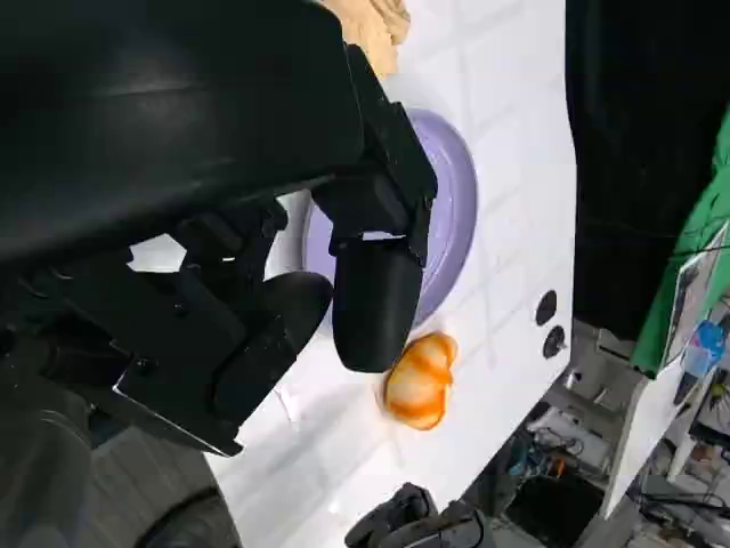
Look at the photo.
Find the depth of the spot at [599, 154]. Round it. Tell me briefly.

From the viewpoint of this photo, the spot at [599, 154] is 79 centimeters away.

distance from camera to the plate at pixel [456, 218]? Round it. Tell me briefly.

The camera is separated from the plate at pixel [456, 218] by 43 centimeters.

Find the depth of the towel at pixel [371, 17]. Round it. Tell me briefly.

In camera coordinates, the towel at pixel [371, 17] has a depth of 25 centimeters.

